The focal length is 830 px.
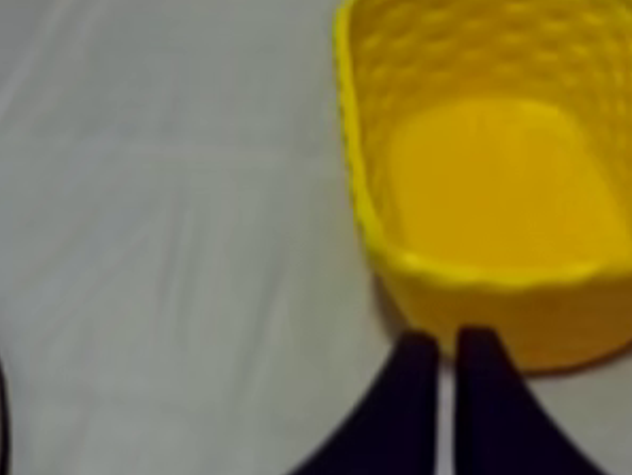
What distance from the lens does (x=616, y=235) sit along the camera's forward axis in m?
0.42

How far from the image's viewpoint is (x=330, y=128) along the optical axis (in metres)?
0.50

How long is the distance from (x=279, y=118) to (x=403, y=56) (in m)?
0.09

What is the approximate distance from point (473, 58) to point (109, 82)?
24.8 centimetres

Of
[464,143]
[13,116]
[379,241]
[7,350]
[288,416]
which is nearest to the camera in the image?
[379,241]

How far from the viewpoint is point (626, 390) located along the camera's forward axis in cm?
37.7

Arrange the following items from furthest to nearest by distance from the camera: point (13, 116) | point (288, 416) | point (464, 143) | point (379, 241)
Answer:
point (13, 116), point (464, 143), point (288, 416), point (379, 241)

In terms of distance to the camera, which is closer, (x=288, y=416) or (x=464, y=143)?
(x=288, y=416)

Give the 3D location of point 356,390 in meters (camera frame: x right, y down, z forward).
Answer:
(0.019, 0.074, 0.397)

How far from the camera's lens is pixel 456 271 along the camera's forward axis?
0.31m

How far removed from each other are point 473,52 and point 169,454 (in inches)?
11.00

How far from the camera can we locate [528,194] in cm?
45.0

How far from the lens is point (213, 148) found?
0.50 m

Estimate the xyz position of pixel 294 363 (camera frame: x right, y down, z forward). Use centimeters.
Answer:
(-1.1, 6.2, 41.0)

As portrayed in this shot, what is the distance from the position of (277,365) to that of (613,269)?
0.18 m

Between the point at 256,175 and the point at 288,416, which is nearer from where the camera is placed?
the point at 288,416

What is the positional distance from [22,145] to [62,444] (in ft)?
0.71

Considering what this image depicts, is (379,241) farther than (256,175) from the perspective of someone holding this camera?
No

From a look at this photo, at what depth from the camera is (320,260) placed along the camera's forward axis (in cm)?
44.5

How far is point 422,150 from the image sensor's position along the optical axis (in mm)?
474

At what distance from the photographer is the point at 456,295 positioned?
0.32 m

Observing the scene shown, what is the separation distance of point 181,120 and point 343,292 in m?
0.17

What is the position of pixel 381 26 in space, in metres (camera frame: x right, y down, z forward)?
(0.034, -0.113, 0.435)
